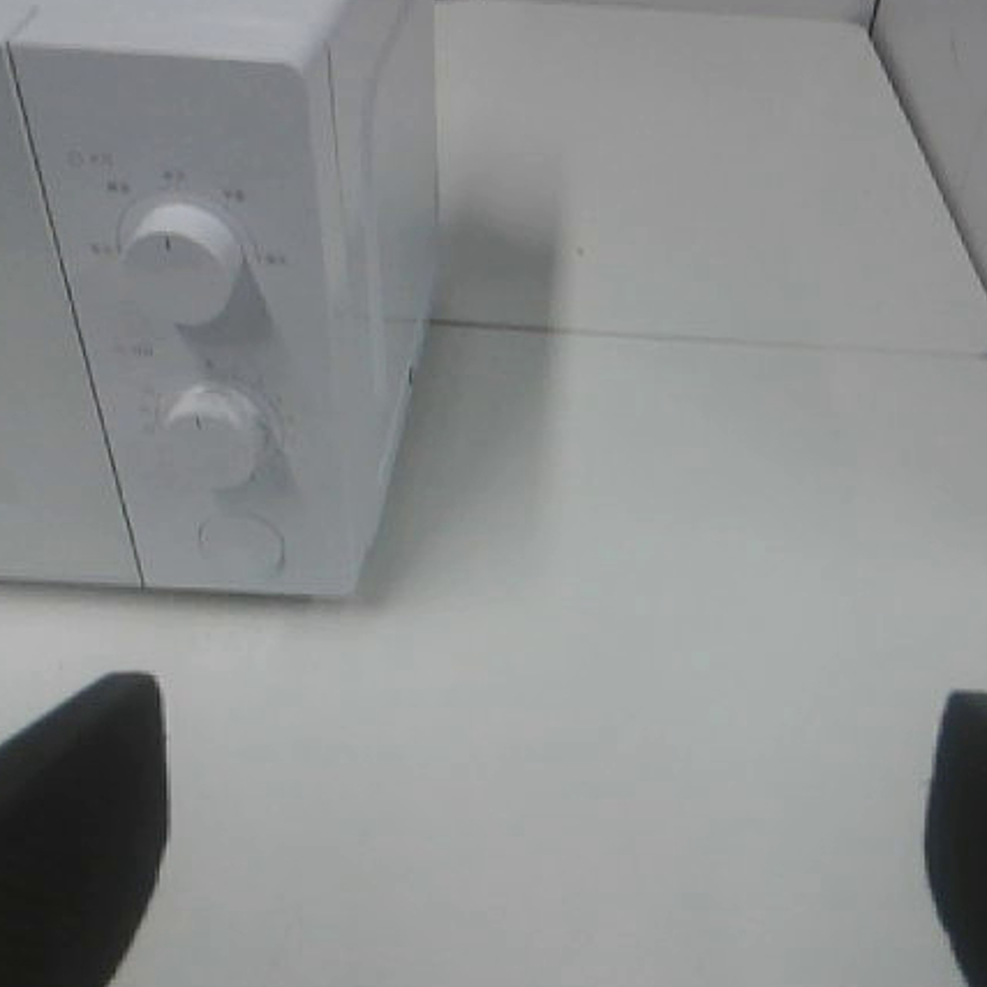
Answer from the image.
In your own frame, how far and which ways do you need to move to touch the microwave located at (132, 193) in inches? No need to be exact.
The fingertips need to go 5 in left, 1 in up and 11 in forward.
Determine the lateral and vertical displacement of the end effector required to align it with the round button located at (179, 248) in the gripper's frame. (Unit: inches) No need to be exact.
Translate 5 in left and 0 in up.
